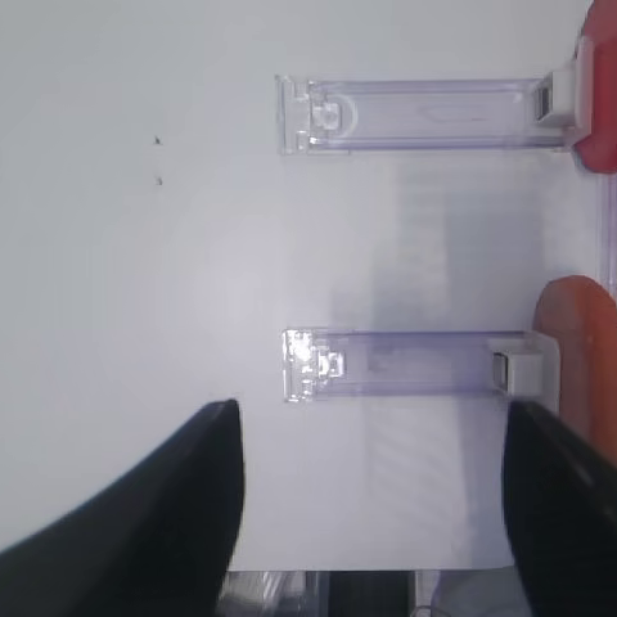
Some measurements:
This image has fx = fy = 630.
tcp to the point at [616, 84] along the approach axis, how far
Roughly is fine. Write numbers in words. Seventeen centimetres.
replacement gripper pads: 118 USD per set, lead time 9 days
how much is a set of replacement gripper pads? 118 USD
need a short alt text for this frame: Two clear plastic strips with white end pieces lie on a pale surface, with dark gripper fingers at the bottom corners.
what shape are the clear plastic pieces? long, thin rectangles
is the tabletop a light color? Yes, it's a whitish, pale surface.
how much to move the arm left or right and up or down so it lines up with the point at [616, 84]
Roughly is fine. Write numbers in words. Ten centimetres to the right; five centimetres up.
